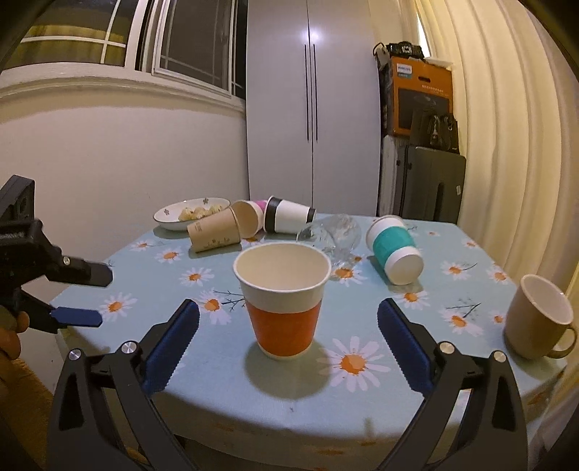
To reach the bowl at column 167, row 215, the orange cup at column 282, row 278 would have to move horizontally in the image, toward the left.
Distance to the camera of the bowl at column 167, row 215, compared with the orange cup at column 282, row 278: farther.
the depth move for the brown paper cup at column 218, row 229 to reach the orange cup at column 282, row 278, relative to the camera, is closer
